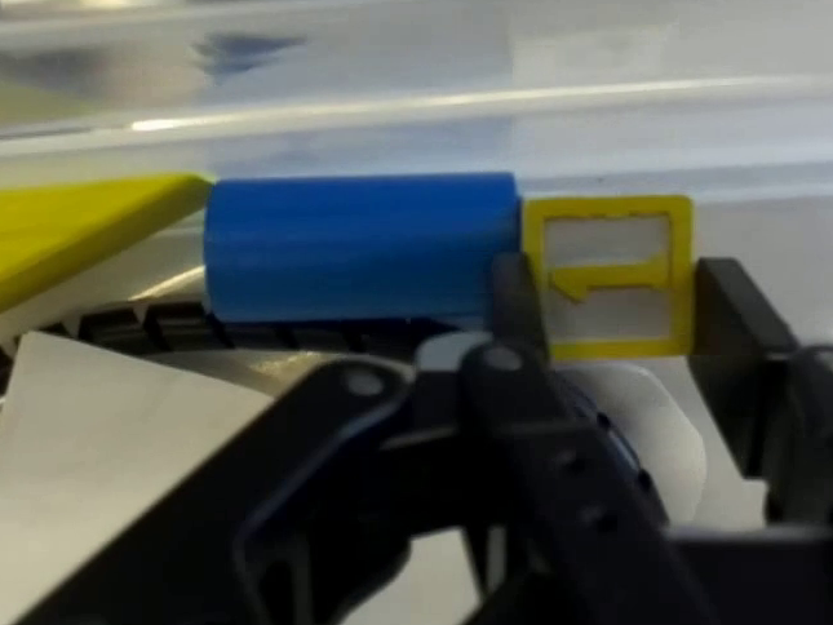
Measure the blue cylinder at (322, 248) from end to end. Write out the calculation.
Physical span ≈ 5.9 cm
Opposite edges: (204, 252), (518, 244)
Span in the image = sqrt((518 - 204)^2 + (252 - 244)^2) = 314 px
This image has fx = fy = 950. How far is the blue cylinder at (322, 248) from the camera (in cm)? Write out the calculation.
Distance from the camera = focal length * physical span / span in the image = 950 * 5.9 / 314 = 17.9 cm
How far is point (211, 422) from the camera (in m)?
0.20
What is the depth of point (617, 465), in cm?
9.8
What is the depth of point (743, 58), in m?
0.21
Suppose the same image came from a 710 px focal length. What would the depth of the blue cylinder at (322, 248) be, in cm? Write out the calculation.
Distance from the camera = focal length * physical span / span in the image = 710 * 5.9 / 314 = 13.3 cm
